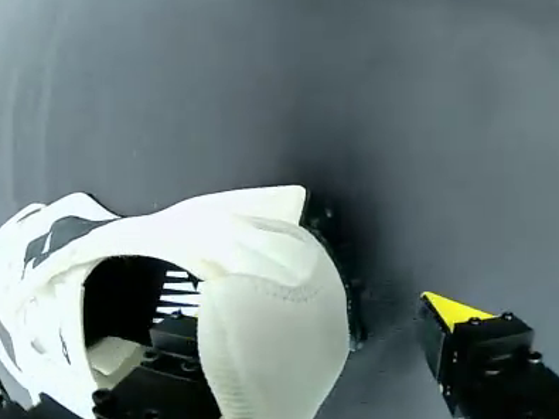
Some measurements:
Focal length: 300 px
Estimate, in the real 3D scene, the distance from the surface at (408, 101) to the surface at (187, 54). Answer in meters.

About 0.13 m, straight-line.

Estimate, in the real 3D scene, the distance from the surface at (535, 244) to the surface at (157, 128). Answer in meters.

About 0.25 m, straight-line.

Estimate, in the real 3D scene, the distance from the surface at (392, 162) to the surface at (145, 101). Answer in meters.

About 0.15 m, straight-line.

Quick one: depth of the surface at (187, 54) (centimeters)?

About 16 cm from the camera.

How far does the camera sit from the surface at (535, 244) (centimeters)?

Approximately 14 cm.

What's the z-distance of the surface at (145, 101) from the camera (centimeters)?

It's about 17 cm away.

